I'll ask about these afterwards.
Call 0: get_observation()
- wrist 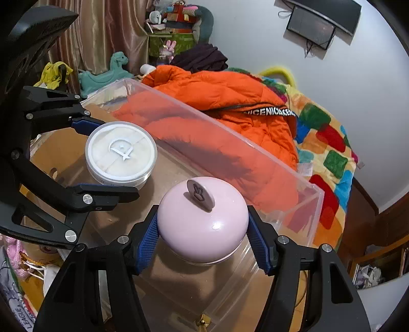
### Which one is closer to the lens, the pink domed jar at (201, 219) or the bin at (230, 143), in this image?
The pink domed jar.

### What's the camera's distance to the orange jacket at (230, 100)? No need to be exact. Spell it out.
Twenty-five centimetres.

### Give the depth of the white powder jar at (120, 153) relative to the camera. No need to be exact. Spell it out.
Twelve centimetres.

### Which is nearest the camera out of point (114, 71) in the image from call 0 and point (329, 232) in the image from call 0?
Point (329, 232) in the image from call 0.

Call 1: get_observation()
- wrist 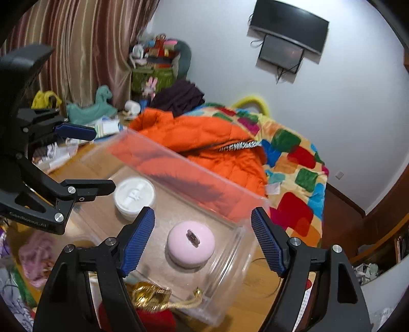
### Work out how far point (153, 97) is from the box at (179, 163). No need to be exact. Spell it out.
One hundred two centimetres.

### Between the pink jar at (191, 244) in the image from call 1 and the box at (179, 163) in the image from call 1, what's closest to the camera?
The pink jar.

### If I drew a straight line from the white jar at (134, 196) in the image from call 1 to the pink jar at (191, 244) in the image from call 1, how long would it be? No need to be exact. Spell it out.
Ten centimetres.

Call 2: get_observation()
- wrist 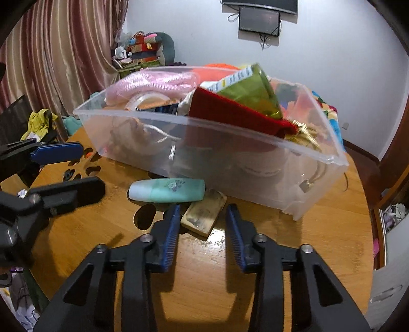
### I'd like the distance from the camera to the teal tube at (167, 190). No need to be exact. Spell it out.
Twelve centimetres.

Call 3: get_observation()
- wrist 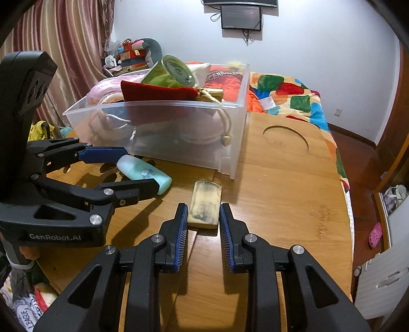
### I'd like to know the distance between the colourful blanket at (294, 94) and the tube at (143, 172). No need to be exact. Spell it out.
Seventy-four centimetres.

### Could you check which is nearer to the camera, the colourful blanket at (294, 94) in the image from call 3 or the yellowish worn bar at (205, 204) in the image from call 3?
The yellowish worn bar.

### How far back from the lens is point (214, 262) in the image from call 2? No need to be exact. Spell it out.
Ten centimetres.

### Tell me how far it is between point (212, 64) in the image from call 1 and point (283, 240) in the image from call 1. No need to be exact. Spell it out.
One hundred eighty-five centimetres.

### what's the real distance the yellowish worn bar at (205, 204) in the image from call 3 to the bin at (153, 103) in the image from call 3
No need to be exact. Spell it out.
Nine centimetres.

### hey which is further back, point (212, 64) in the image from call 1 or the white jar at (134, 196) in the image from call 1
Point (212, 64) in the image from call 1.

